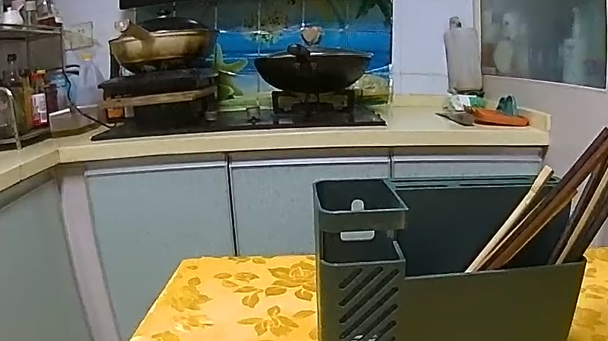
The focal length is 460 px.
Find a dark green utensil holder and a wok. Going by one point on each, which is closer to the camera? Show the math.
Dark green utensil holder: pixel (408, 325), depth ≈ 32.0 cm
Wok: pixel (301, 70), depth ≈ 108.7 cm
Compare the depths: 32.0 < 108.7
Closer to the camera: dark green utensil holder
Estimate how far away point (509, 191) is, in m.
0.334
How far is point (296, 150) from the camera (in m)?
1.009
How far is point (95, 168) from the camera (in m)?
1.001
